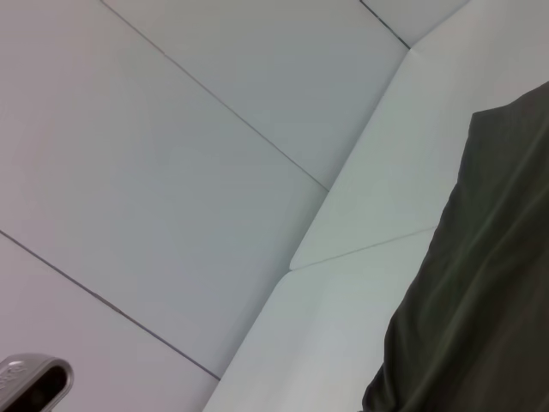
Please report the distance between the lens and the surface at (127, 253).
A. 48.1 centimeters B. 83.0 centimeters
B
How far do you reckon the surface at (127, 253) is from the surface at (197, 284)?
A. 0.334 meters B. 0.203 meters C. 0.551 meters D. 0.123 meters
D
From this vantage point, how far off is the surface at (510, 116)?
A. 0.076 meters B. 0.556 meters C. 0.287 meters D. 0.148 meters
B
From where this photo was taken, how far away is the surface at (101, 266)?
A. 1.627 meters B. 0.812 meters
B
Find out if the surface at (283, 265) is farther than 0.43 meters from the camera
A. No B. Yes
B
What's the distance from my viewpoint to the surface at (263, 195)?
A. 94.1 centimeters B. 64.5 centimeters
A
